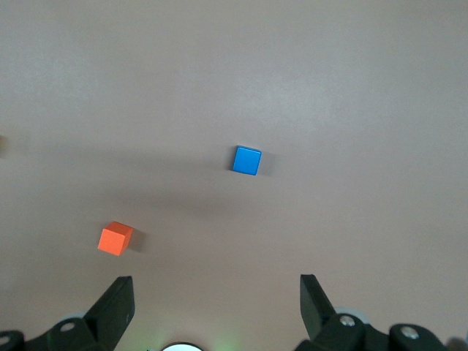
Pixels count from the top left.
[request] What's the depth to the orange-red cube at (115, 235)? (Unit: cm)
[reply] ~60.3cm.
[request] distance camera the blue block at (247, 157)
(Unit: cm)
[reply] ~57.3cm.
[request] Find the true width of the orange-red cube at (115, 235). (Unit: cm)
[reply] ~5.8cm.
